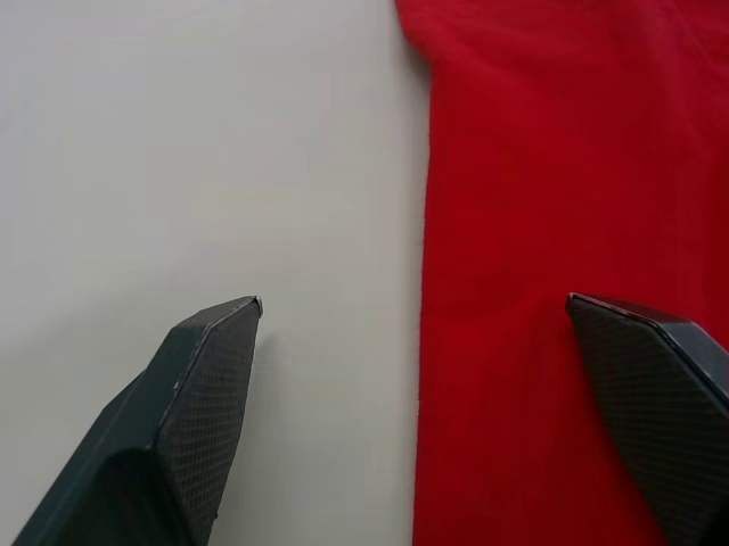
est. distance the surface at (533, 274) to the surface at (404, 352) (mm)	35
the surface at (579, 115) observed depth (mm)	126
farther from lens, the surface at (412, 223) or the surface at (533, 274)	surface at (412, 223)
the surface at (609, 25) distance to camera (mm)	150
